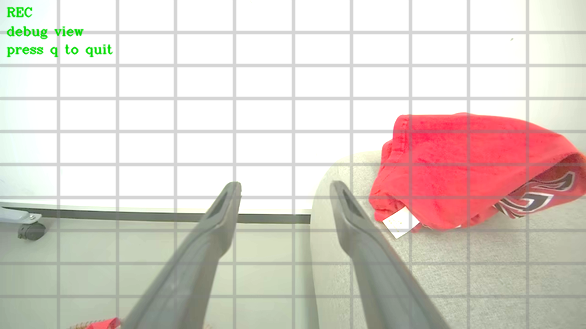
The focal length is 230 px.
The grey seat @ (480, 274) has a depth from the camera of twenty centimetres.
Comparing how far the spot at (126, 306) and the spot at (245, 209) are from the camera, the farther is the spot at (245, 209).
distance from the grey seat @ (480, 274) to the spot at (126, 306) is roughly sixty-nine centimetres
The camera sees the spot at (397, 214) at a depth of twenty-six centimetres.
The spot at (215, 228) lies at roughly eight centimetres from the camera.
